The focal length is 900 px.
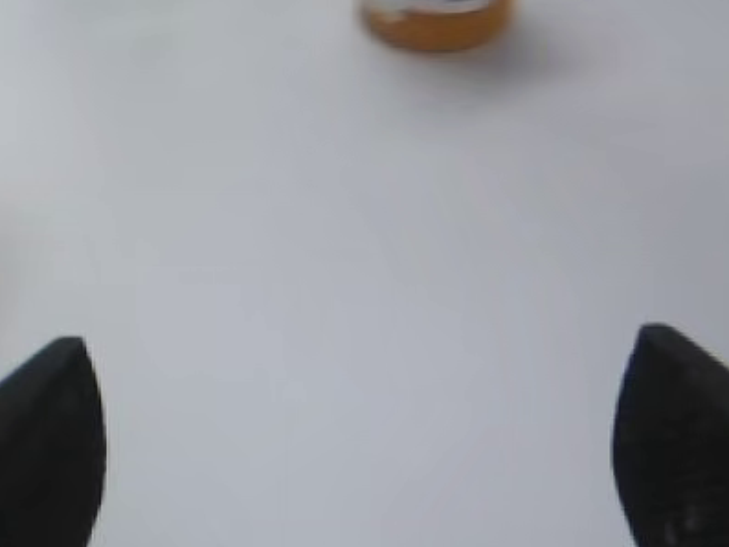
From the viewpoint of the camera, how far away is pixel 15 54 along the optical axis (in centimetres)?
28.0

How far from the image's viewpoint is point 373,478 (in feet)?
0.605

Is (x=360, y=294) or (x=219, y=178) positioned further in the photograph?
(x=219, y=178)

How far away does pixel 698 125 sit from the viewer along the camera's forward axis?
25.5 centimetres

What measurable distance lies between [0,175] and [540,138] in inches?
5.81

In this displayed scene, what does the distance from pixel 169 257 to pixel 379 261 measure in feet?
0.168

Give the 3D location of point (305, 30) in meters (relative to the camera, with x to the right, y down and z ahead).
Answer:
(-0.019, -0.078, 0.286)

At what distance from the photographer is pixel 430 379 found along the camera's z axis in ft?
0.654

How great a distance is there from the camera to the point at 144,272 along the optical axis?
218 mm

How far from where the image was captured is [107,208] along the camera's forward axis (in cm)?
23.2

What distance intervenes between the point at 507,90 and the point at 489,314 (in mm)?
85

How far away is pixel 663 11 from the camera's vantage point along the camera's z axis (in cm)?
29.2

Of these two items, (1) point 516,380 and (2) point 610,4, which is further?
(2) point 610,4

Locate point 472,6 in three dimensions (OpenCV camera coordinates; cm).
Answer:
(3.4, -8.3, 27.6)

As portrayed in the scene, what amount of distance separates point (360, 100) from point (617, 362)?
0.109 metres

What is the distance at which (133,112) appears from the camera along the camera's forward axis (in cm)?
25.8

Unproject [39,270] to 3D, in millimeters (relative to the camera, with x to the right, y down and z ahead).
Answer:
(-78, -1, 218)

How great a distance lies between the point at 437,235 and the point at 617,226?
46 mm

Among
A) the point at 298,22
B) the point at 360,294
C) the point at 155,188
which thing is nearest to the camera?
the point at 360,294

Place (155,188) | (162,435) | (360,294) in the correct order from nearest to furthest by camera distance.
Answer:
(162,435) → (360,294) → (155,188)

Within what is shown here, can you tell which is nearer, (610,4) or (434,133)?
(434,133)

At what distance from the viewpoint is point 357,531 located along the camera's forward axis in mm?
177

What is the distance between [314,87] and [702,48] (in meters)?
0.123
